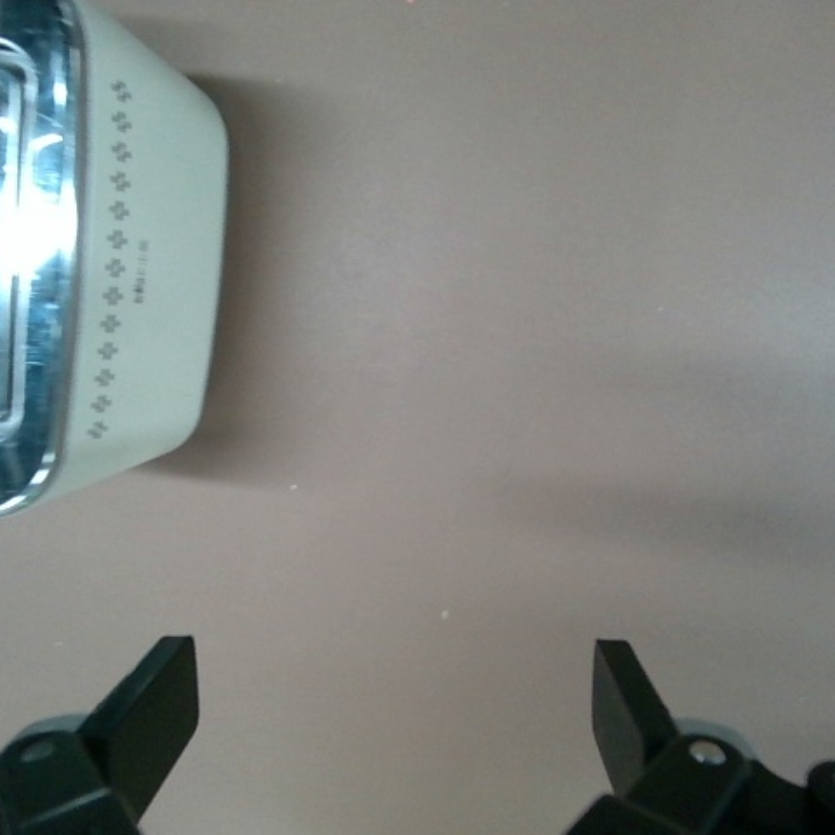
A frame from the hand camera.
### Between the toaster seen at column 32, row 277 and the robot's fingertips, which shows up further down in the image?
The robot's fingertips are further down in the image.

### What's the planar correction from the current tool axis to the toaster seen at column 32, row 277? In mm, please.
It's 163 mm to the left and 114 mm up.

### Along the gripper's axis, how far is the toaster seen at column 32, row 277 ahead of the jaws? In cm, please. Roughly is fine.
Around 13 cm to go.

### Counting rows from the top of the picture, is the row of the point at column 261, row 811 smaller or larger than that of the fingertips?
The row number is larger for the point at column 261, row 811.

